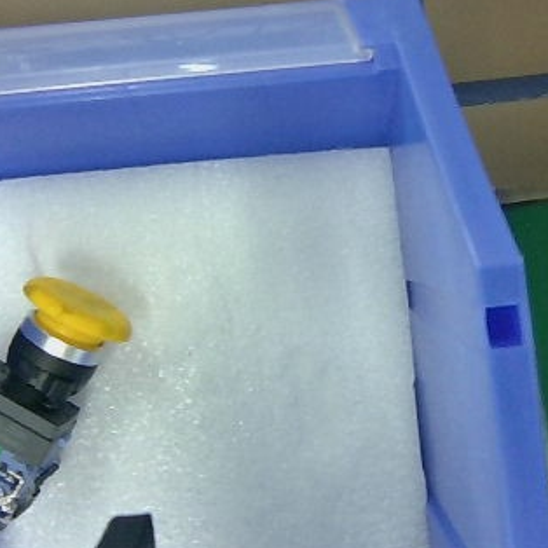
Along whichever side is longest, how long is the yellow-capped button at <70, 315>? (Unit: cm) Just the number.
3.6
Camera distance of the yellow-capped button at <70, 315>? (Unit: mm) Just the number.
264
